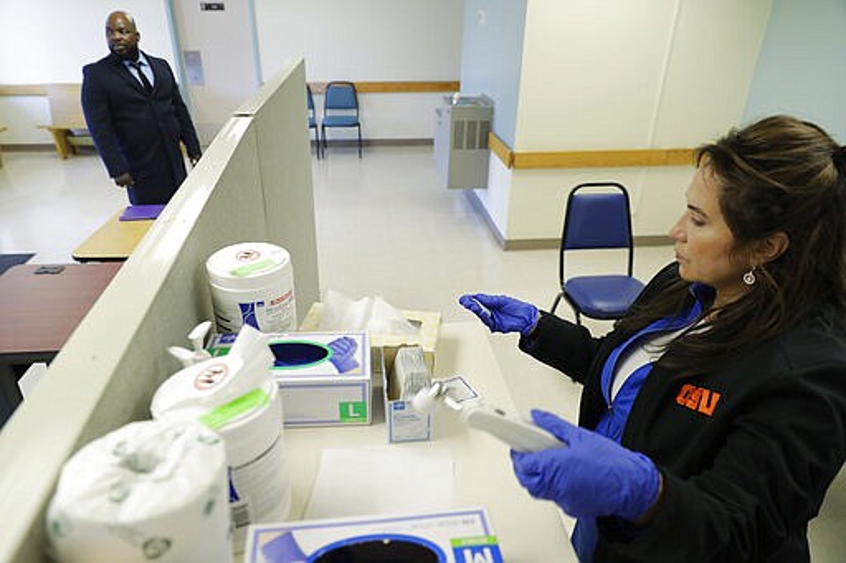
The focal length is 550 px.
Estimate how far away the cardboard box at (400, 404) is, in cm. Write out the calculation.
Edges: (406, 346), (409, 442)
Real size ≈ 17.3 cm
Size in pixels = √((409 − 406)² + (442 − 346)²) = 96 px
Depth = focal length × real size ÷ size in pixels = 550 × 17.3 ÷ 96 = 99.1 cm
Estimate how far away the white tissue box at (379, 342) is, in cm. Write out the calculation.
Edges: (298, 329), (438, 341)
Real size ≈ 31.2 cm
Size in pixels = √((438 − 298)² + (341 − 329)²) = 141 px
Depth = focal length × real size ÷ size in pixels = 550 × 31.2 ÷ 141 = 121.7 cm
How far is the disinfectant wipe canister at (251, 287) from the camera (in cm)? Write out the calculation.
Edges: (210, 287), (294, 287)
Real size ≈ 15.2 cm
Size in pixels = 294 − 210 = 84 px
Depth = focal length × real size ÷ size in pixels = 550 × 15.2 ÷ 84 = 99.5 cm
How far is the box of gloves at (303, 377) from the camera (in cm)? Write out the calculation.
Edges: (208, 349), (371, 349)
Real size ≈ 29.3 cm
Size in pixels = 371 − 208 = 163 px
Depth = focal length × real size ÷ size in pixels = 550 × 29.3 ÷ 163 = 98.9 cm
